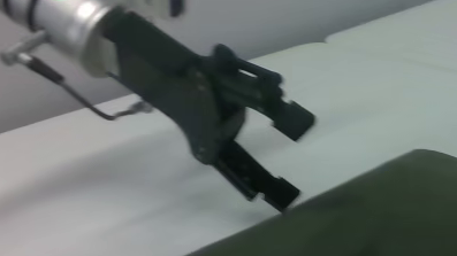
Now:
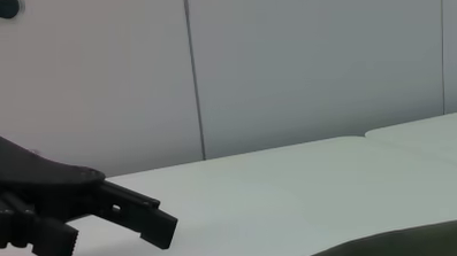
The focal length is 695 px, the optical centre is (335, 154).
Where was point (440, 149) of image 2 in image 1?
[397, 48]
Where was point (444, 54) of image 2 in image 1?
out of view
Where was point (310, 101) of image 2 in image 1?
[266, 11]
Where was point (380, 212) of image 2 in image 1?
[338, 120]
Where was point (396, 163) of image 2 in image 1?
[355, 67]
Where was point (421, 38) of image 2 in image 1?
out of view
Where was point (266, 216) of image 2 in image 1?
hidden
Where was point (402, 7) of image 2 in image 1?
out of view
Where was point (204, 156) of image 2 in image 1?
hidden
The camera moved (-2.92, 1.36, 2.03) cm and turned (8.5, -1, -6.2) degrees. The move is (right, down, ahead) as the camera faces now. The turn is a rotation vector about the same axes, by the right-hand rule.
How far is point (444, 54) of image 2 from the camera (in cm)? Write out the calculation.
Same point in image 1: out of view, so can't triangulate
Depth ~ 110.2 cm
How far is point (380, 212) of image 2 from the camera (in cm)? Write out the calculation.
Same point in image 1: (338, 120)
Lens distortion: small
Without the rotation = (338, 120) rotated by (-8.5, 1, 6.2) degrees = (348, 224)
Shift in x = 348 - 380 = -32 px
Pixels from centre = 348 - 335 = 13 px
Depth = (focal length * move right - pixels from centre * move ahead) / shift = (695 * (-2.92) - 13 * 2.03) / (-32) = (-2029.4 - 26.39) / (-32) = -2055.79 / (-32) = 64.2 cm
